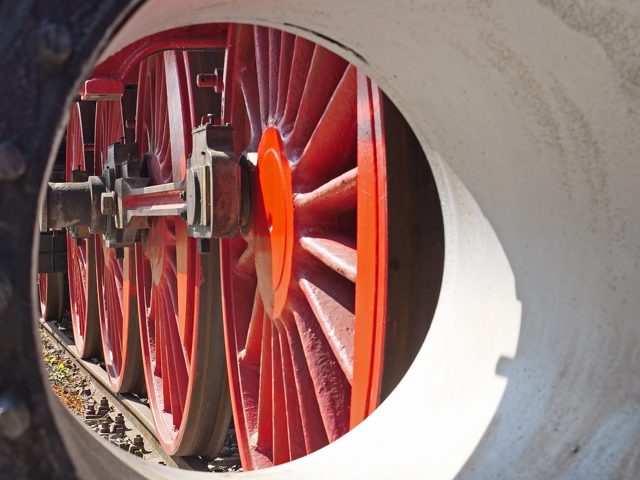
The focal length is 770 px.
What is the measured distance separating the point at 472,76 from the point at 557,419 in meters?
0.56

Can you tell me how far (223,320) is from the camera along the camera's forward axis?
128 inches

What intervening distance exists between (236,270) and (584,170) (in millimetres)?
2102

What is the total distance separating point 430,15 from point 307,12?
0.83ft

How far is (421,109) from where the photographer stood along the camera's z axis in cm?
147

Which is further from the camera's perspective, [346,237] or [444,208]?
[346,237]

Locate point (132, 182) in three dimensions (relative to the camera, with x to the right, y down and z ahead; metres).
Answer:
(-1.01, -0.31, 4.23)

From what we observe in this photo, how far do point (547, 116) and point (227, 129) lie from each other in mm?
1816

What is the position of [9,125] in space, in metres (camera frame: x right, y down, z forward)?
(-0.26, -0.10, 0.66)

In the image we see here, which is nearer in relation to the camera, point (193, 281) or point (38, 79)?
point (38, 79)

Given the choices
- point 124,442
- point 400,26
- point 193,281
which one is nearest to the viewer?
point 400,26

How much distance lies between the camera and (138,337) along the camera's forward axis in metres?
4.92

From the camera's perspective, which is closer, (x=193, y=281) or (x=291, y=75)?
(x=291, y=75)

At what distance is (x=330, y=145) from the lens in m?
2.29

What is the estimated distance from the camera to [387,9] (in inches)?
49.4

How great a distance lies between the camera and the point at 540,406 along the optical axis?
1.19 metres

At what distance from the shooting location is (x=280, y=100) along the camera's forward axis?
2.66 metres

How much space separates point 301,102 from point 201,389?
163cm

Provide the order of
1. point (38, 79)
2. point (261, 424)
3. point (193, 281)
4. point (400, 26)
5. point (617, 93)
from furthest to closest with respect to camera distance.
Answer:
1. point (193, 281)
2. point (261, 424)
3. point (400, 26)
4. point (617, 93)
5. point (38, 79)

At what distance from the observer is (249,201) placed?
108 inches

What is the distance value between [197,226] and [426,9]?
1.74m

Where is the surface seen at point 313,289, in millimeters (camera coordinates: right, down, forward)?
(-19, 148, 2312)

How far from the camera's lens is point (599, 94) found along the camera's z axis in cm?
107
